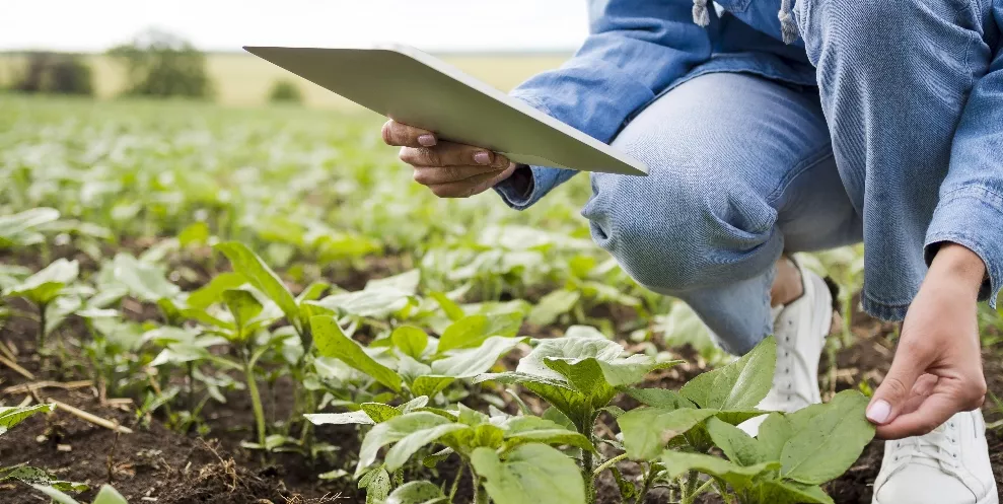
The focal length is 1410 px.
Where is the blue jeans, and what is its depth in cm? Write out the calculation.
Location: (724, 197)
Endpoints: (661, 292), (797, 87)
Size in the image = sqrt((797 - 661)^2 + (292 - 87)^2) = 246 px
True size ≈ 17.3 cm
Depth = focal length * true size / size in the image = 1410 * 17.3 / 246 = 99.2 cm
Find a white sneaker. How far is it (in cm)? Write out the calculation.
Location: (797, 349)
Endpoints: (755, 434), (817, 276)
Size in the image = sqrt((817 - 755)^2 + (434 - 276)^2) = 170 px
True size ≈ 13.2 cm
Depth = focal length * true size / size in the image = 1410 * 13.2 / 170 = 109.5 cm
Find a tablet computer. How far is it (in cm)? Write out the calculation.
Location: (448, 105)
Endpoints: (244, 48), (646, 172)
Size in the image = sqrt((646 - 244)^2 + (172 - 48)^2) = 421 px
True size ≈ 24.5 cm
Depth = focal length * true size / size in the image = 1410 * 24.5 / 421 = 82.1 cm
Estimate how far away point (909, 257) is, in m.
0.921
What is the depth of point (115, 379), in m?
1.113
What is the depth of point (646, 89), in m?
1.054
